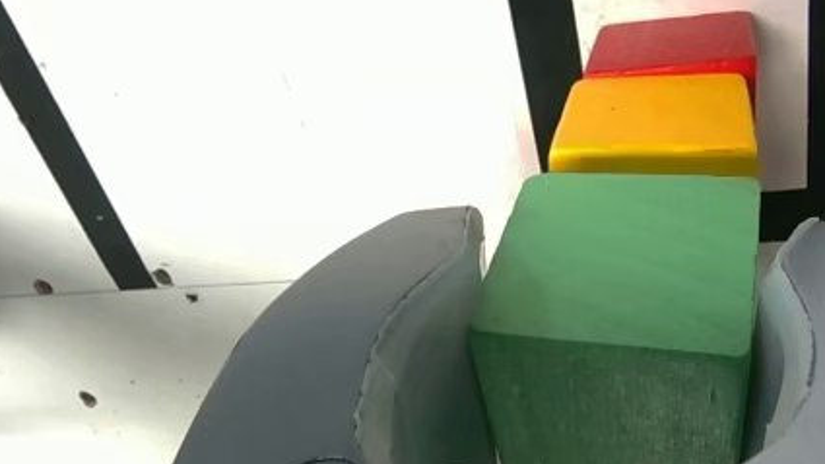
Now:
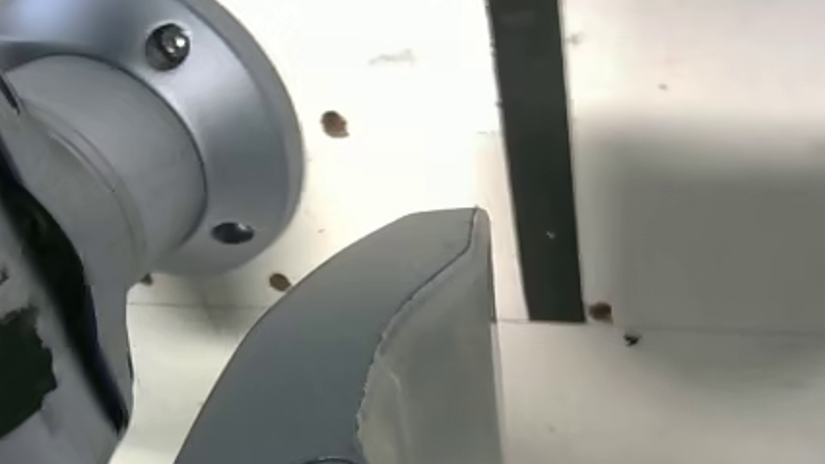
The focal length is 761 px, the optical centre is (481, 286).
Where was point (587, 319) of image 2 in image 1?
[156, 284]
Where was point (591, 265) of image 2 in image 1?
[136, 238]
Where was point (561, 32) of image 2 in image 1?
[32, 59]
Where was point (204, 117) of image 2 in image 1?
out of view
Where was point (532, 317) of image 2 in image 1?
[121, 287]
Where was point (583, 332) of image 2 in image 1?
[160, 295]
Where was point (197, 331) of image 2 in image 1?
out of view
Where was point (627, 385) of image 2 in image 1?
[210, 336]
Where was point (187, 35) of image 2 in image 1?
out of view
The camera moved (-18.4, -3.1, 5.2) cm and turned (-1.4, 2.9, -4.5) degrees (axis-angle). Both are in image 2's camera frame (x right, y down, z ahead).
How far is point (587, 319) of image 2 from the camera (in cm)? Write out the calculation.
In image 1: (156, 284)
Lens distortion: small
With the camera's turn undone = (156, 284) rotated by (1.4, -2.9, 4.5) degrees = (111, 237)
Disparity in x = 111 - 587 = -476 px
Pixels from centre = 111 - 481 = -370 px
Depth = (focal length × move right - pixels from centre × move ahead) / disparity = (761 × (-18.4) - (-370) × 5.2) / (-476) = (-14002.4 - (-1924)) / (-476) = -12078.4 / (-476) = 25.4 cm
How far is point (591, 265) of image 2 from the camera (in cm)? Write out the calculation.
In image 1: (136, 238)
Lens distortion: small
With the camera's turn undone = (136, 238) rotated by (1.4, -2.9, 4.5) degrees = (93, 189)
Disparity in x = 93 - 591 = -498 px
Pixels from centre = 93 - 481 = -388 px
Depth = (focal length × move right - pixels from centre × move ahead) / disparity = (761 × (-18.4) - (-388) × 5.2) / (-498) = (-14002.4 - (-2017.6)) / (-498) = -11984.8 / (-498) = 24.1 cm
